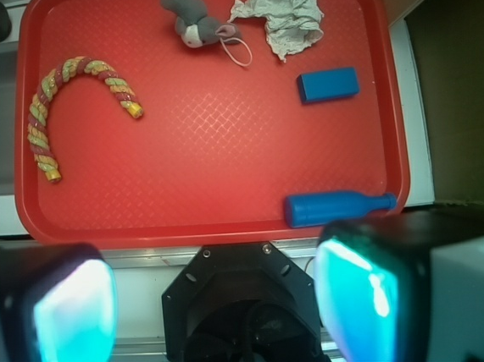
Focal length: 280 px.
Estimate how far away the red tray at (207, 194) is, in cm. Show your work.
Real size ≈ 40.9 cm
Edge pixels: (16, 116), (398, 93)
Apparent size = sqrt((398 - 16)^2 + (116 - 93)^2) = 383 px
Depth = focal length * real size / apparent size = 280 * 40.9 / 383 = 29.9 cm
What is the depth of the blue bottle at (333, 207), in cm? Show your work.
Real size ≈ 11.2 cm
Edge pixels: (284, 212), (397, 202)
Apparent size = sqrt((397 - 284)^2 + (212 - 202)^2) = 113 px
Depth = focal length * real size / apparent size = 280 * 11.2 / 113 = 27.8 cm
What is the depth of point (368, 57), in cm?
31.1
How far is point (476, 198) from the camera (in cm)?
25.2
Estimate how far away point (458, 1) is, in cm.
24.2
